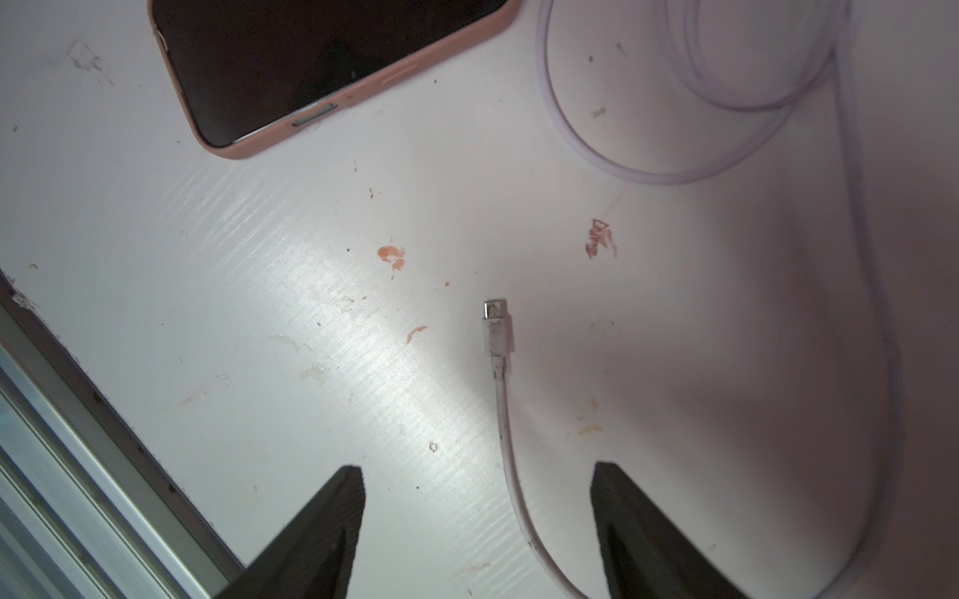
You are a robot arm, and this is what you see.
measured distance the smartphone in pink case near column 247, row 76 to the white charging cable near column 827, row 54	0.24 m
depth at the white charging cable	0.13 m
